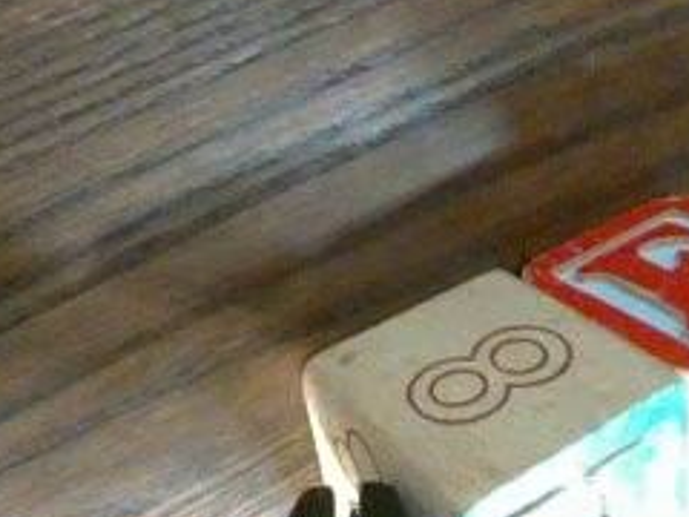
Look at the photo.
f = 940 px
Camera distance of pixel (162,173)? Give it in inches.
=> About 3.7 in from the camera.
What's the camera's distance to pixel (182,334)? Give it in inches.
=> 4.0 in, roughly.
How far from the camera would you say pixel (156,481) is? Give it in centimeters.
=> I'd say 10.7 cm.
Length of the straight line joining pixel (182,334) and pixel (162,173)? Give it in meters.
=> Roughly 0.018 m in a straight line.
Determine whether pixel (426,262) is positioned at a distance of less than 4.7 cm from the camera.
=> No.
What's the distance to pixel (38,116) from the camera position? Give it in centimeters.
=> About 8.7 cm from the camera.
